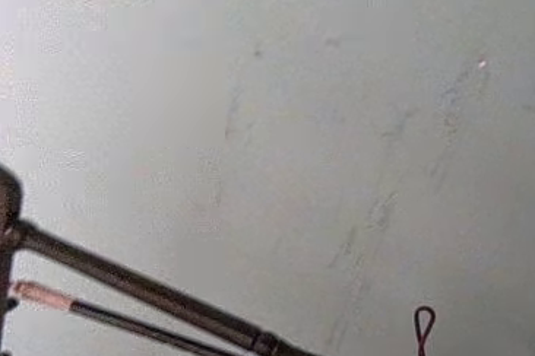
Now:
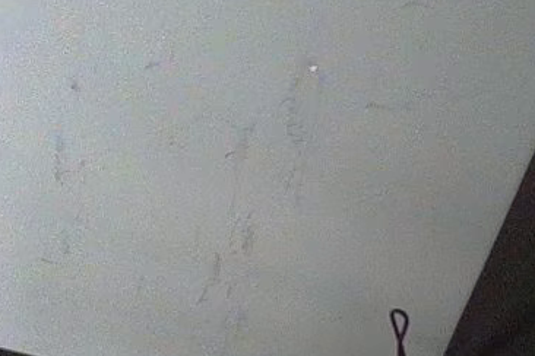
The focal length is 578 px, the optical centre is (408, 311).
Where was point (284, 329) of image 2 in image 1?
[400, 305]
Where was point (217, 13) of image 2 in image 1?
[402, 0]
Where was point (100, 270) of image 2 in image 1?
[244, 225]
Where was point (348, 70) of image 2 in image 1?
[515, 70]
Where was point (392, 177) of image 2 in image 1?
[534, 178]
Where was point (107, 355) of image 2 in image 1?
[235, 303]
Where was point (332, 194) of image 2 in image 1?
[473, 186]
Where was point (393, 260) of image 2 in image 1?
[518, 257]
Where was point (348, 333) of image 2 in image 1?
[460, 319]
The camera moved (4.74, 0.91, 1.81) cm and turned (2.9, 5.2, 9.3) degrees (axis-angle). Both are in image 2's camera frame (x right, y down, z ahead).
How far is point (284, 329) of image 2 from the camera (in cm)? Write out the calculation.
Same point in image 1: (400, 305)
Lens distortion: small
Corrected for the turn = (400, 305) rotated by (-2.9, -5.2, -9.3) degrees = (349, 340)
Parallax in x = 349 - 284 = 65 px
Pixels from centre = 349 - 408 = -59 px
Depth = (focal length * move right - pixels from centre * move ahead) / parallax = (578 * 4.74 - (-59) * 1.81) / 65 = (2739.72 - (-106.79)) / 65 = 2846.51 / 65 = 43.8 cm
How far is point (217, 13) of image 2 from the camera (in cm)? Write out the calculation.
Same point in image 1: (402, 0)
Lens distortion: small
Corrected for the turn = (402, 0) rotated by (-2.9, -5.2, -9.3) degrees = (303, 43)
Parallax in x = 303 - 217 = 86 px
Pixels from centre = 303 - 408 = -105 px
Depth = (focal length * move right - pixels from centre * move ahead) / parallax = (578 * 4.74 - (-105) * 1.81) / 86 = (2739.72 - (-190.05)) / 86 = 2929.77 / 86 = 34.1 cm
